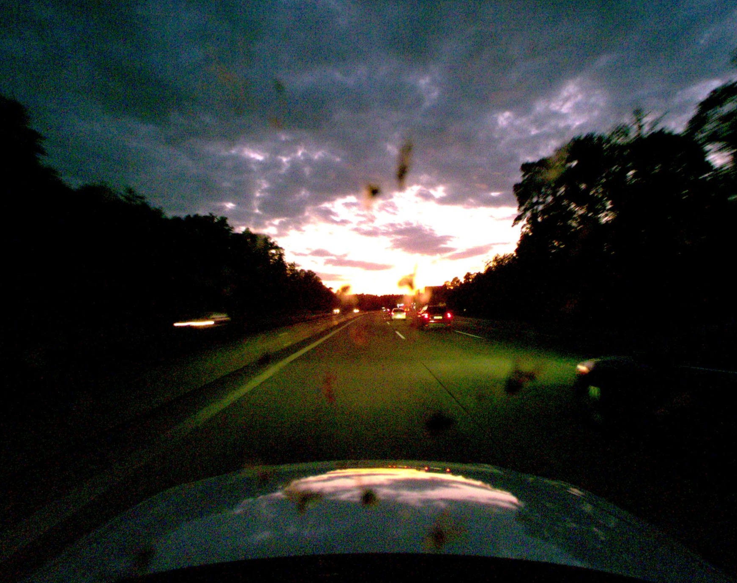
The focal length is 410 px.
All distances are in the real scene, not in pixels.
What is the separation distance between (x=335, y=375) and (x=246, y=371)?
2.40m

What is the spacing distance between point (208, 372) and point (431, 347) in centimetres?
904

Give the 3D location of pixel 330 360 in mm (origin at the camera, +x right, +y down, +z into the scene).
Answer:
(-1131, 2025, 12134)

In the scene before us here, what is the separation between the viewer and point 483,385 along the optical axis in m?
8.12

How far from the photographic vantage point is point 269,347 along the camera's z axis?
14.0m

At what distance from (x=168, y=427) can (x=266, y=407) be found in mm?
1471

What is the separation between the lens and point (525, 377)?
354 inches

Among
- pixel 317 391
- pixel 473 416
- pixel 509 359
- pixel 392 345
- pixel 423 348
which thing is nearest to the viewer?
pixel 473 416

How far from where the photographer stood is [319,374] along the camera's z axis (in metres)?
9.51

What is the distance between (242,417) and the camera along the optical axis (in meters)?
5.78

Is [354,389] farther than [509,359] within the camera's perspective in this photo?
No

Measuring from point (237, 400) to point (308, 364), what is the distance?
15.0 feet

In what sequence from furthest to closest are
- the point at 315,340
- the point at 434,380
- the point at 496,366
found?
the point at 315,340 > the point at 496,366 > the point at 434,380

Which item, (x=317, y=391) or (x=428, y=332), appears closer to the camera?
(x=317, y=391)

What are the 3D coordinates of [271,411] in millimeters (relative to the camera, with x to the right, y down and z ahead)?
(-1470, 1797, 6155)

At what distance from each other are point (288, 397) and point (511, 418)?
376cm

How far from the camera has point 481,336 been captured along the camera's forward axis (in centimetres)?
2095

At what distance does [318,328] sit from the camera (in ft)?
86.2

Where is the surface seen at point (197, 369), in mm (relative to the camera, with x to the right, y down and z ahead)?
(-3509, 1577, 8339)

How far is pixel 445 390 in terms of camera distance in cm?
762

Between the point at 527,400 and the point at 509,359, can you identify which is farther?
the point at 509,359

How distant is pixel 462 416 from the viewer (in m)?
5.73

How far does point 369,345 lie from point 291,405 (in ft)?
35.9
